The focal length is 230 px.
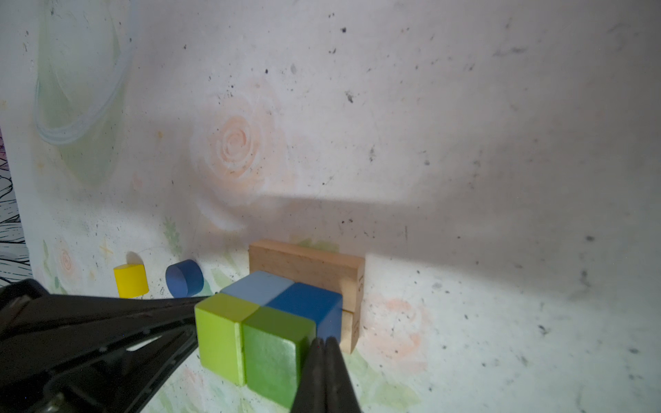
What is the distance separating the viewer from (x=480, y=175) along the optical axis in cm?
10.2

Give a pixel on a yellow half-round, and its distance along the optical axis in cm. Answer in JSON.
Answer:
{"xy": [130, 281], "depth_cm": 23.8}

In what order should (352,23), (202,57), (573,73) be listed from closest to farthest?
1. (573,73)
2. (352,23)
3. (202,57)

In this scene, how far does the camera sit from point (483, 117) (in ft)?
0.32

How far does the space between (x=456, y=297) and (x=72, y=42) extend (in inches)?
15.88

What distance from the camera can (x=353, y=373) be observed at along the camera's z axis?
0.487 ft

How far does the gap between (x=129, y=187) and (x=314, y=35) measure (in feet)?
0.74

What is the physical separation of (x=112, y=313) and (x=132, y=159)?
0.549 feet

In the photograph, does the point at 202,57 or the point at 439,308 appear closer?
the point at 439,308

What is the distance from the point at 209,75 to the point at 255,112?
0.05 meters

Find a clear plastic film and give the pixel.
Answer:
(71, 107)

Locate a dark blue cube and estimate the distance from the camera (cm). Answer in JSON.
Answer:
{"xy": [307, 304], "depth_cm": 11.6}

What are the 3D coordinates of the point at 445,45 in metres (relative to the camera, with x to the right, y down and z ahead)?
(0.053, -0.071, 0.101)

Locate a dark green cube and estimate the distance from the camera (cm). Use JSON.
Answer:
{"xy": [275, 343], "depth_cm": 9.2}

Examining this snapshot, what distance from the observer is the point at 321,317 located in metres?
0.11

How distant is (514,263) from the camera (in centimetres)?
10.2

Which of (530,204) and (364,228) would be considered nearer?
(530,204)

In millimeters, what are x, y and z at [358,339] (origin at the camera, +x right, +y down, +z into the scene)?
(21, 70, 143)

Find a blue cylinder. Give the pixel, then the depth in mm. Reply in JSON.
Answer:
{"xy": [184, 283], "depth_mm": 190}

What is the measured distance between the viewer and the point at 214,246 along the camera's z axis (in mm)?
189

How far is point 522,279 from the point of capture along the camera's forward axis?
102mm

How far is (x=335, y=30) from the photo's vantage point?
120mm
